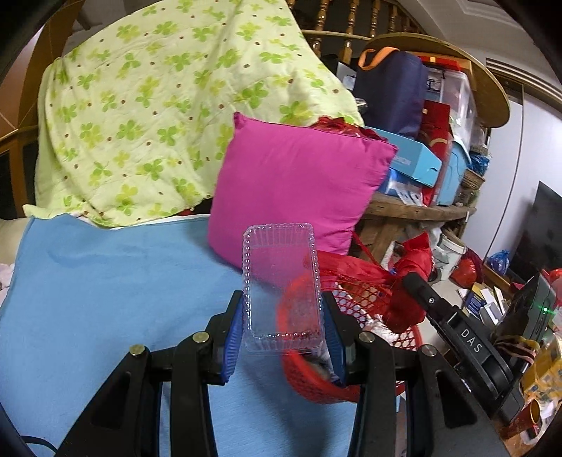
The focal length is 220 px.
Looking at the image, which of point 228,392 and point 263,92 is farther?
point 263,92

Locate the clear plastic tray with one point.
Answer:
(281,288)

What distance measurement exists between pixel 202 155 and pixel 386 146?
2.343 ft

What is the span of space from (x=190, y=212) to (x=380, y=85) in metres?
0.882

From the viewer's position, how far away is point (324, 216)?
1.245 ft

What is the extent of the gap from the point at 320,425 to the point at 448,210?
1095 mm

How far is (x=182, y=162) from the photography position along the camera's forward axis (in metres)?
0.828

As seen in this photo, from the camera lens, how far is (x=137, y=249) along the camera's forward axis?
0.514 meters

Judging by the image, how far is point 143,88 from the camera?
623mm

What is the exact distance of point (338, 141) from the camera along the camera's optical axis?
1.201ft

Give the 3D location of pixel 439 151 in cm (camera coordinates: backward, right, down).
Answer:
(-57.6, 58.1, -32.8)

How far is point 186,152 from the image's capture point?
823mm

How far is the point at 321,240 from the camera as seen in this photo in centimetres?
38.9

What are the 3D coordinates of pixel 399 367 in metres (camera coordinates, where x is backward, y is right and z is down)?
(-0.062, 0.044, 0.047)

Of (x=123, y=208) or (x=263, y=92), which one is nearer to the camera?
(x=263, y=92)

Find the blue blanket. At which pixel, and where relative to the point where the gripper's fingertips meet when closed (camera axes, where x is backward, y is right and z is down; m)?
(105, 281), offset (-0.253, -0.420, 0.062)

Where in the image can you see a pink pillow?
(294,175)

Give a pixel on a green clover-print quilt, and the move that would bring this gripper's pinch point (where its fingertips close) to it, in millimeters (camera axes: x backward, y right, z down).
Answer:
(158, 105), offset (-571, -539, -634)

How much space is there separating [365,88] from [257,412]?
926 mm

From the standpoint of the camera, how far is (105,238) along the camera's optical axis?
0.521 meters

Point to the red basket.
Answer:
[309,383]
